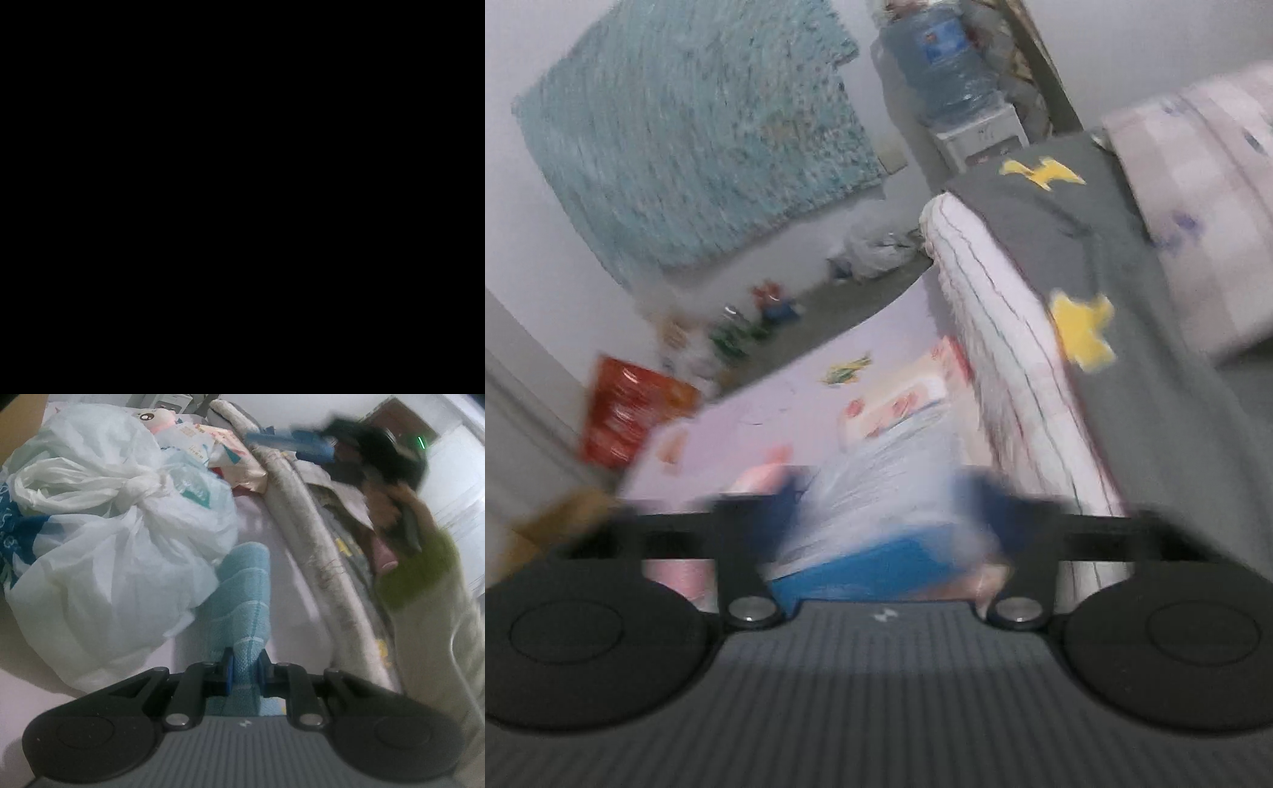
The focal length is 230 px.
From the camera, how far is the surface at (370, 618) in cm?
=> 38.4 cm.
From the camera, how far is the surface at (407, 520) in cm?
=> 19.4 cm.
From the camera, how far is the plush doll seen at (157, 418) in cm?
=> 20.4 cm.
